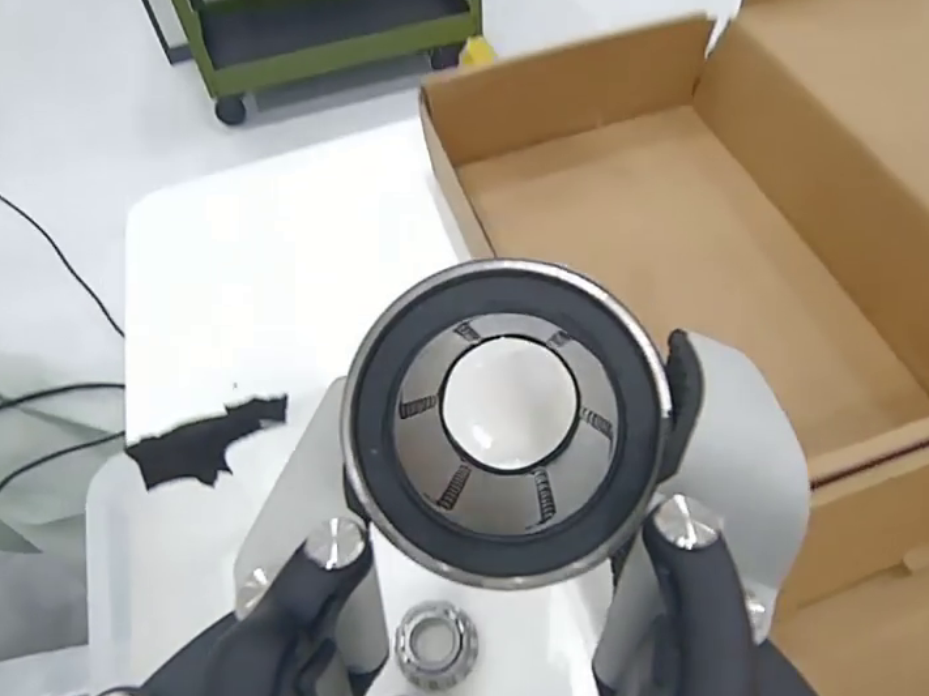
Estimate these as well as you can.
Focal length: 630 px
From the image, the width of the large round metal bearing at (507, 396) is estimated at 4.9 cm.
